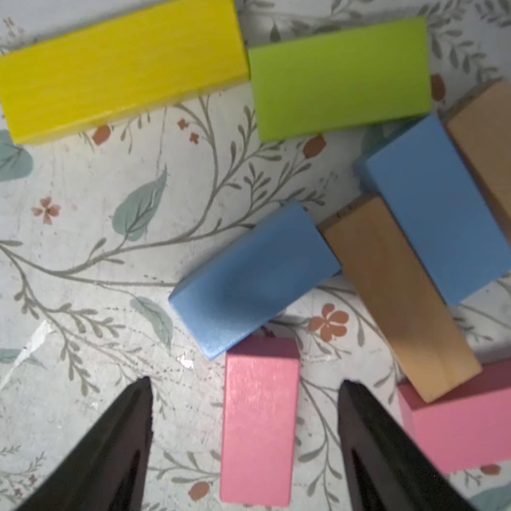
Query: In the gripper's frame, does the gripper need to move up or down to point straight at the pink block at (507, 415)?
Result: In the tool frame, the vertical direction toward the pink block at (507, 415) is down.
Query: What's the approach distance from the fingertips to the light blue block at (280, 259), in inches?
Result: 1.5 inches more.
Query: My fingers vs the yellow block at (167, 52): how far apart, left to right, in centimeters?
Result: 3.0 centimeters to the left to line up with the yellow block at (167, 52).
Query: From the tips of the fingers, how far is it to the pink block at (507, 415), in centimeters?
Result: It measures 10.5 centimeters.
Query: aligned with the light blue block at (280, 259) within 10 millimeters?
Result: Nope
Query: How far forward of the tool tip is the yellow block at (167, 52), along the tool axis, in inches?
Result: 2.5 inches more.
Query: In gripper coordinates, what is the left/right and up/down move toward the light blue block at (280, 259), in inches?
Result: The alignment correction needed for the light blue block at (280, 259) in the tool frame is 0.4 inches to the right and 0.8 inches up.
